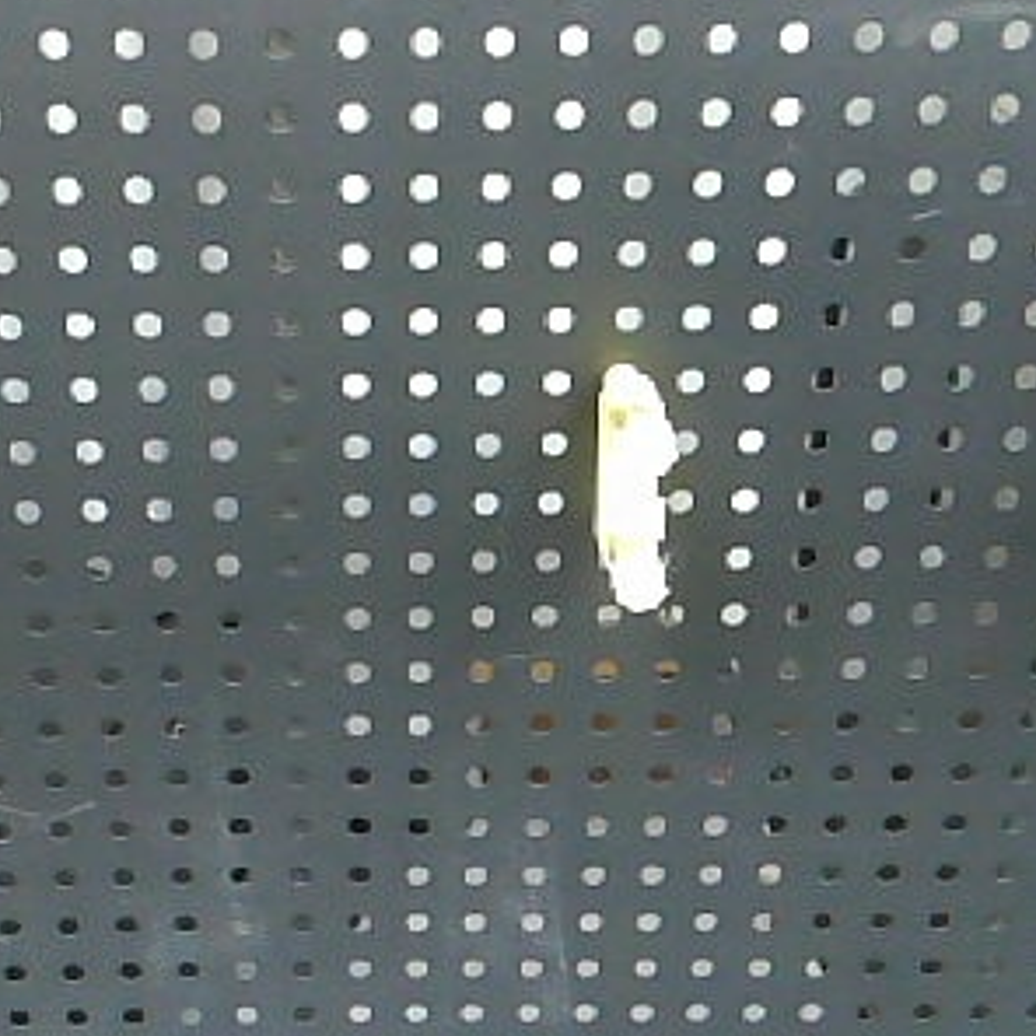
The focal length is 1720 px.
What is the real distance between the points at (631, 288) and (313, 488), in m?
0.089
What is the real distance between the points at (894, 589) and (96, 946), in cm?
23.3
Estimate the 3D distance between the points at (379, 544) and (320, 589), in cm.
1.9
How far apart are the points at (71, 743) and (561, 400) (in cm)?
15.4
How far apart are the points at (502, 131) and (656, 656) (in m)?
0.139
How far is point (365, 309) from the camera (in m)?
0.395
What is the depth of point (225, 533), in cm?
42.1
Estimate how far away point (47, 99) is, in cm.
37.1
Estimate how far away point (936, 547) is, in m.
0.425
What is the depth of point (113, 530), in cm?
41.8
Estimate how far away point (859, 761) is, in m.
0.451
